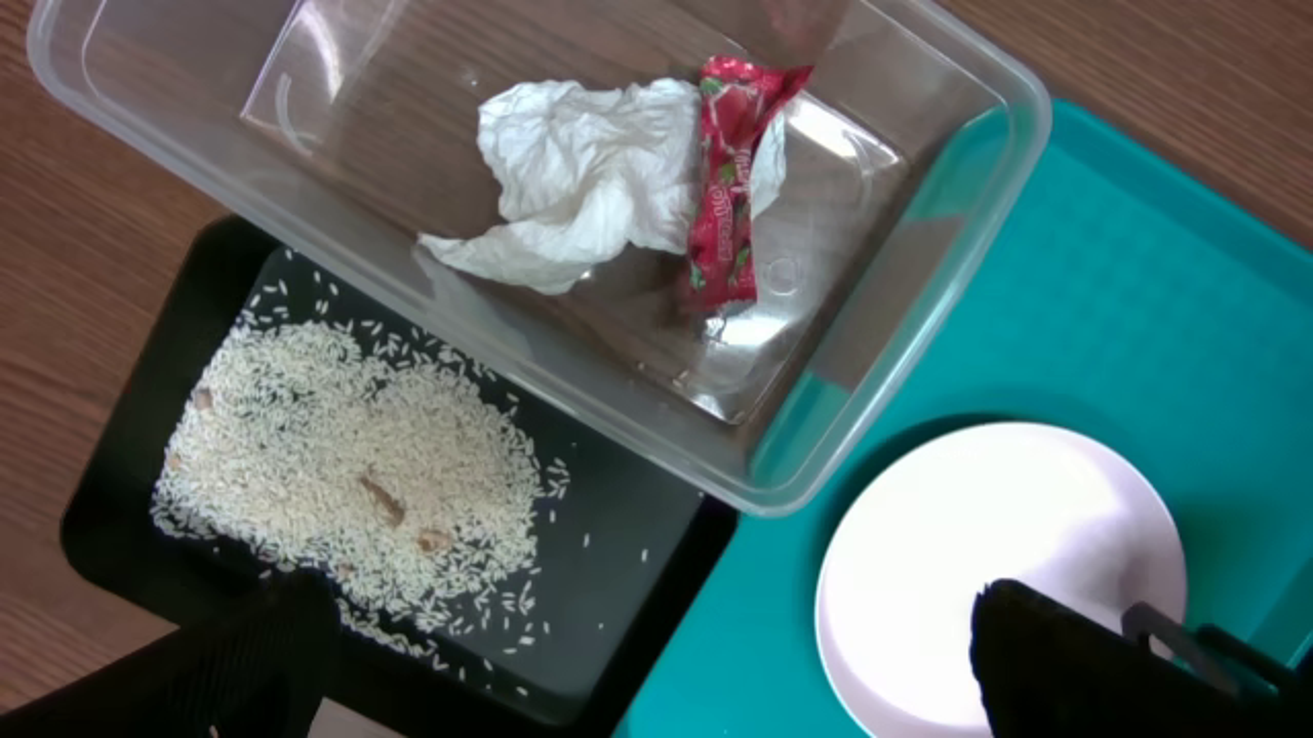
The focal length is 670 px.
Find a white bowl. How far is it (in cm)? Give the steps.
Position in the image: (1014, 501)
Edges: (825, 668), (1141, 477)
Apparent span = sqrt((1141 - 825)^2 + (668 - 477)^2) = 369 px
Real span: about 19.0 cm
Distance from the camera = focal length * real span / apparent span = 670 * 19.0 / 369 = 34.5 cm
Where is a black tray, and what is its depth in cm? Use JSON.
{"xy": [630, 505], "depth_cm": 34.2}
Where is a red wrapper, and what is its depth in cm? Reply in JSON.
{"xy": [749, 91], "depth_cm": 29.9}
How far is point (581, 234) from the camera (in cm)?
27.1
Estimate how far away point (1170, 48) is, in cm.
32.1
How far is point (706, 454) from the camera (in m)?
0.273
